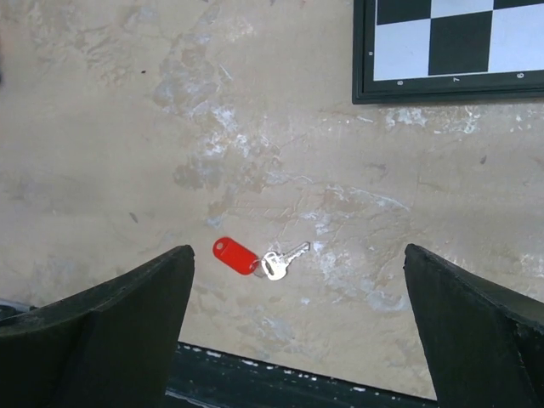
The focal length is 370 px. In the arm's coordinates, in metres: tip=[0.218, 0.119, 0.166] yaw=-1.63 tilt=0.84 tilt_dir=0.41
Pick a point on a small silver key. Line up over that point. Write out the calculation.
Small silver key: at (274, 263)
Spot straight below the gripper: (389, 227)
Error right in the picture ≈ -0.105 m
Error up in the picture ≈ -0.039 m
Picture right, in the arm's axes = (cos(yaw), sin(yaw)) = (cos(-1.63), sin(-1.63)) = (-0.059, -0.998)
Picture up, in the arm's axes = (-sin(yaw), cos(yaw)) = (0.998, -0.059)
Move = error right · picture right + error up · picture up = -0.105 · (-0.059, -0.998) + (-0.039) · (0.998, -0.059) = (-0.033, 0.107) m
Goal = tip + move = (0.218, 0.119) + (-0.033, 0.107) = (0.185, 0.226) m
Distance to move = √((-0.033)² + 0.107²) = 0.112 m
Lined up already (within 0.02 m)? 0.112 ≥ 0.02, so no
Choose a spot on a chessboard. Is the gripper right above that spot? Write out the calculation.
Chessboard: at (444, 50)
Spot straight below the gripper: (389, 227)
Error right in the picture ≈ 0.041 m
Error up in the picture ≈ 0.121 m
Picture right, in the arm's axes = (cos(yaw), sin(yaw)) = (cos(-1.63), sin(-1.63)) = (-0.059, -0.998)
Picture up, in the arm's axes = (-sin(yaw), cos(yaw)) = (0.998, -0.059)
Move = error right · picture right + error up · picture up = 0.041 · (-0.059, -0.998) + 0.121 · (0.998, -0.059) = (0.118, -0.048) m
Goal = tip + move = (0.218, 0.119) + (0.118, -0.048) = (0.336, 0.071) m
Distance to move = √(0.118² + (-0.048)²) = 0.127 m
Lined up (within 0.02 m)? 0.127 ≥ 0.02, so no
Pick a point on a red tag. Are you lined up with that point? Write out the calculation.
Red tag: at (231, 252)
Spot straight below the gripper: (389, 227)
Error right in the picture ≈ -0.146 m
Error up in the picture ≈ -0.032 m
Picture right, in the arm's axes = (cos(yaw), sin(yaw)) = (cos(-1.63), sin(-1.63)) = (-0.059, -0.998)
Picture up, in the arm's axes = (-sin(yaw), cos(yaw)) = (0.998, -0.059)
Move = error right · picture right + error up · picture up = -0.146 · (-0.059, -0.998) + (-0.032) · (0.998, -0.059) = (-0.023, 0.148) m
Goal = tip + move = (0.218, 0.119) + (-0.023, 0.148) = (0.195, 0.267) m
Distance to move = √((-0.023)² + 0.148²) = 0.150 m
Lined up (within 0.02 m)? 0.150 ≥ 0.02, so no
